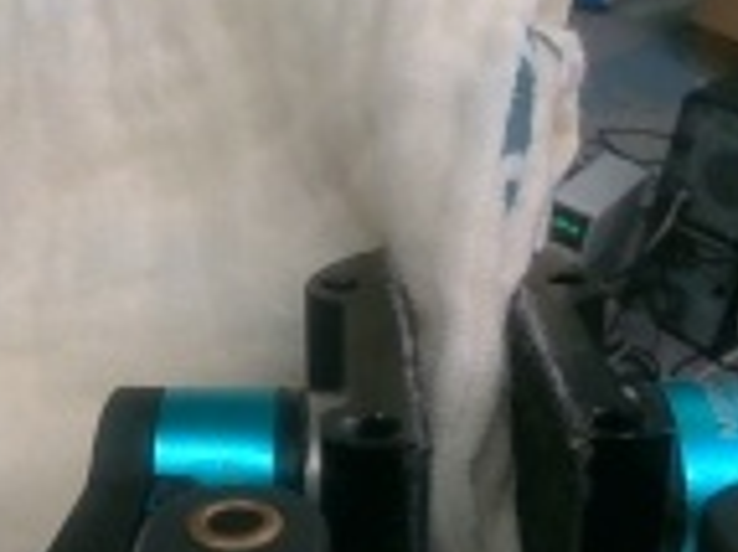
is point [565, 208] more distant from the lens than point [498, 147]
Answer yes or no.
yes
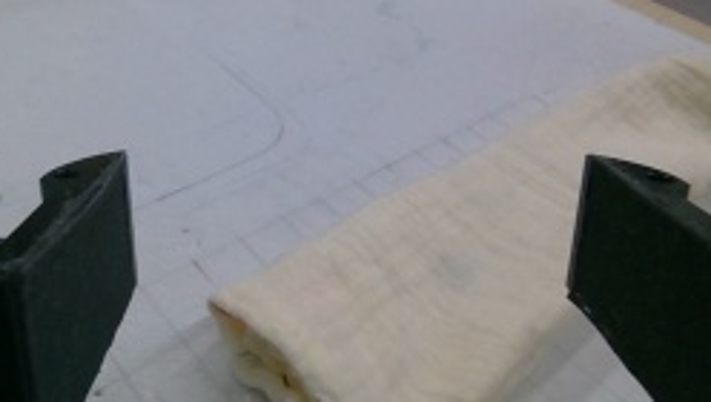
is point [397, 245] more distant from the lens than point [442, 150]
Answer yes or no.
no
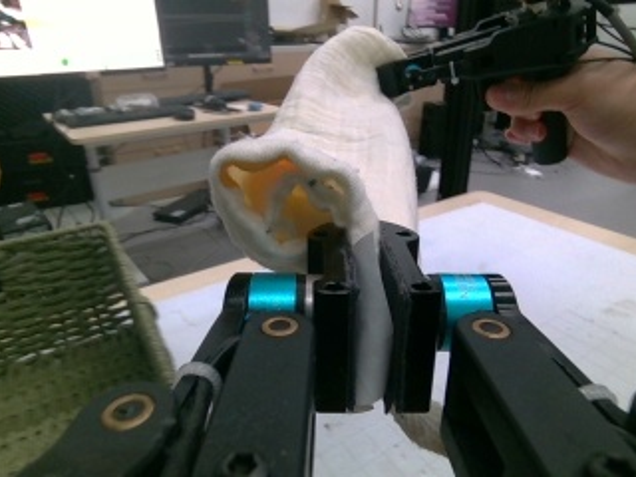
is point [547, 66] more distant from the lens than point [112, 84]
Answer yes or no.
no
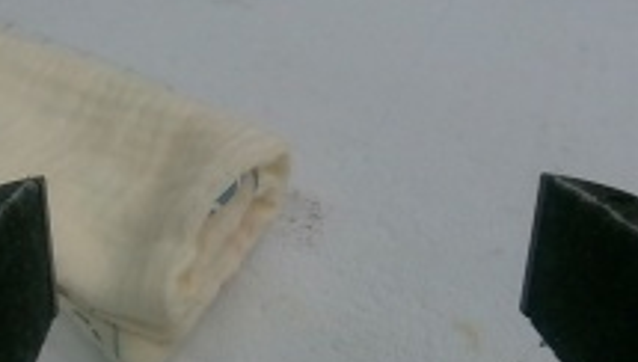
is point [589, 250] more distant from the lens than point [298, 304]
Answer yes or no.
no
